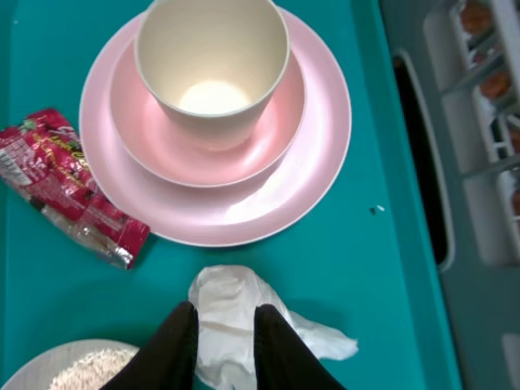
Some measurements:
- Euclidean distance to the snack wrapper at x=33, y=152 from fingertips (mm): 207
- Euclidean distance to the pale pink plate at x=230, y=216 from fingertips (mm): 148
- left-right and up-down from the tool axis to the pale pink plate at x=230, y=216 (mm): right 2 and down 47
